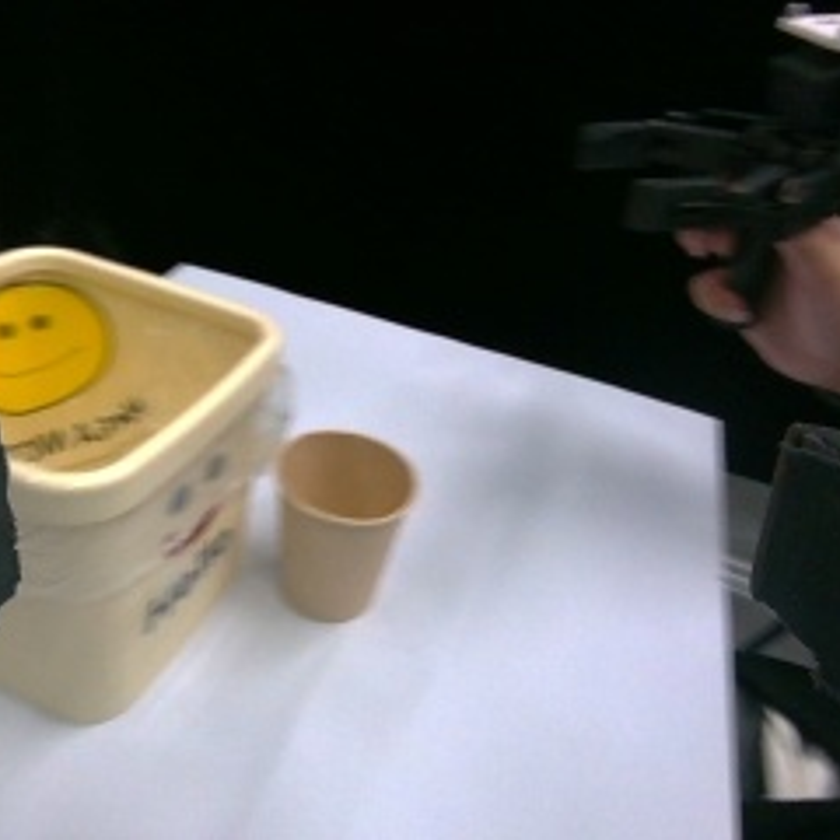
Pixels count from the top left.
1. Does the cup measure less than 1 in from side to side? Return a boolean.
False
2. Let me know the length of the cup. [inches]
It comes to about 3.9 in.
